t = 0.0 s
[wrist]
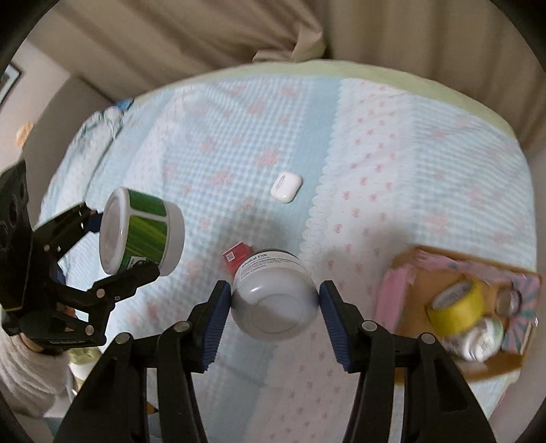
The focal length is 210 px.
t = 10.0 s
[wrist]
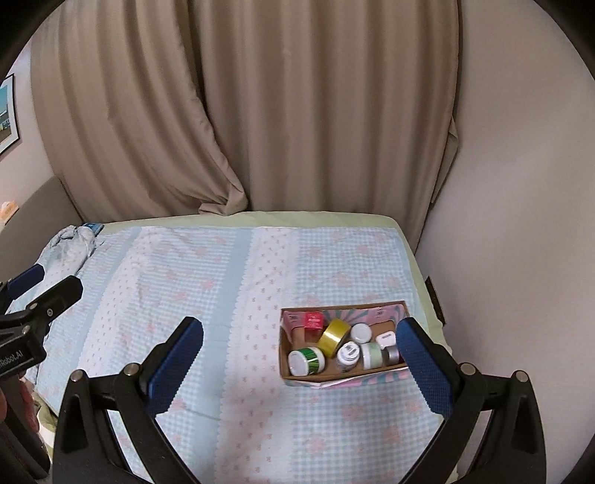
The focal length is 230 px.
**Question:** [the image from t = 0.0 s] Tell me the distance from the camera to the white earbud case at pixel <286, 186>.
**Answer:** Approx. 36.1 cm

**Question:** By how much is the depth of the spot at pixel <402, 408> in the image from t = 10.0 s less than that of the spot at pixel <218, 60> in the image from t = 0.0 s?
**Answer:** 18.8 cm

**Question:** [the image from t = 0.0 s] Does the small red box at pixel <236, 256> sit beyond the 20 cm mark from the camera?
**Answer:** Yes

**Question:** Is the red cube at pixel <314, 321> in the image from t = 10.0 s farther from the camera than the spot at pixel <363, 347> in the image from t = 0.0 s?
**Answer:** Yes

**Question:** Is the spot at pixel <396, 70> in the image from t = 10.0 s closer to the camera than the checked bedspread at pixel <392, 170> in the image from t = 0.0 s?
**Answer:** No

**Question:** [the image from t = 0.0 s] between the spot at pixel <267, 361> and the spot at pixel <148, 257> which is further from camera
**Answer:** The spot at pixel <267, 361>

